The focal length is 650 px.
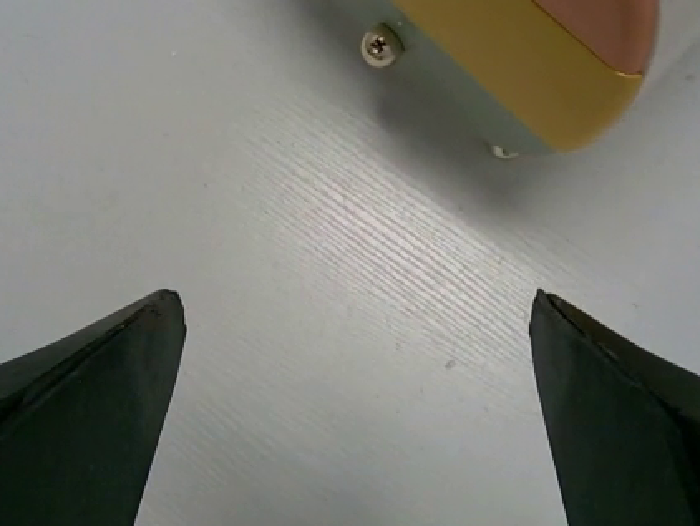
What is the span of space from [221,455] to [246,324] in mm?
74

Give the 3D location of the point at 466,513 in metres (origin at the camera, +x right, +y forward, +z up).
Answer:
(0.064, 0.359, -0.137)

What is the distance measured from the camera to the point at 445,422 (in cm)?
36.7

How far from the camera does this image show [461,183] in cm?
38.9

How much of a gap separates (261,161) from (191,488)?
19.2 centimetres

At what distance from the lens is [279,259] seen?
0.388m

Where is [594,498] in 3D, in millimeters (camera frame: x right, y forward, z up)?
(41, 107, -39)

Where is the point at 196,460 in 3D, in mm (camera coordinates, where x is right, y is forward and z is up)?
(-85, 372, -110)

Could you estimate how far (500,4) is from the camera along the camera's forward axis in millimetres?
229

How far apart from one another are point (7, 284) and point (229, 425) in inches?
6.23

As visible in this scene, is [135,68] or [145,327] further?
[135,68]

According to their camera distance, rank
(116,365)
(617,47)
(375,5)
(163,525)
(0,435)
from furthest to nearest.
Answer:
(163,525)
(375,5)
(617,47)
(116,365)
(0,435)

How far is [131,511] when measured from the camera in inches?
4.96

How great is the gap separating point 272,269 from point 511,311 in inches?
5.58

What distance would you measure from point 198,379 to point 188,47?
0.207 m

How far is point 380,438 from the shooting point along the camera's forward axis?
368 mm

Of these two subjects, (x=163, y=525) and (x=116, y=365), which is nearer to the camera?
(x=116, y=365)

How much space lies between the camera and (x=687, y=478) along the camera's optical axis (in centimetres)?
7.3

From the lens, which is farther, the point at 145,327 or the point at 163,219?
the point at 163,219

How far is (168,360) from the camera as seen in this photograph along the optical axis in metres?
0.144

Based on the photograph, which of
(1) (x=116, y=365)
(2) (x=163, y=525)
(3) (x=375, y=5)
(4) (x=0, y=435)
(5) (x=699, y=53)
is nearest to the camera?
(4) (x=0, y=435)

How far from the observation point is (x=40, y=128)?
16.13 inches

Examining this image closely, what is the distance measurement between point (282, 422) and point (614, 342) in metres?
0.285
